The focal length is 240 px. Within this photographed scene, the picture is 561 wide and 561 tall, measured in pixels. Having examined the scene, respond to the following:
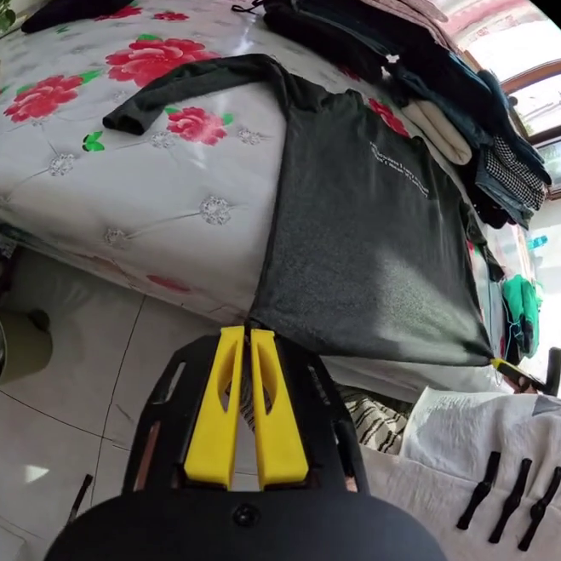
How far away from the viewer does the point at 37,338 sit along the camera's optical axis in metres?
0.609

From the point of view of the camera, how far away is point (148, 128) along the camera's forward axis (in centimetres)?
25.2

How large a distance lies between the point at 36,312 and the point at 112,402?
0.556 m

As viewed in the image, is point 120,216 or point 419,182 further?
point 419,182

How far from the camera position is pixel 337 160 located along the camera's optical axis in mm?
383

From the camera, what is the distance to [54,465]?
53.3 cm

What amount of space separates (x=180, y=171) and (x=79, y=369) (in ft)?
3.408

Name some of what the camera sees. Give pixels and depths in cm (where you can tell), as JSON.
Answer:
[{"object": "gray long sleeve", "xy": [359, 254]}, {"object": "bed", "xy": [95, 195], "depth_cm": 21.3}]

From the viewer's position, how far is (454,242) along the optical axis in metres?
0.530

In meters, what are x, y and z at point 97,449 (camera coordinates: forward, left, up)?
(0.685, 0.826, -0.728)

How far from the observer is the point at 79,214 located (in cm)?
21.5

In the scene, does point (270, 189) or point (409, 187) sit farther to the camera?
point (409, 187)

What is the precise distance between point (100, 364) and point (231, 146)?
1.027m

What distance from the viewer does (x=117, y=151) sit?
230mm

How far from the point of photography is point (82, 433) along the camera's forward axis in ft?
2.212

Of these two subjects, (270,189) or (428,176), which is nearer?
(270,189)

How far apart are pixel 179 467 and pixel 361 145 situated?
542mm

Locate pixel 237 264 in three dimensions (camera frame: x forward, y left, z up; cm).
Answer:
(27.9, 5.0, 2.0)
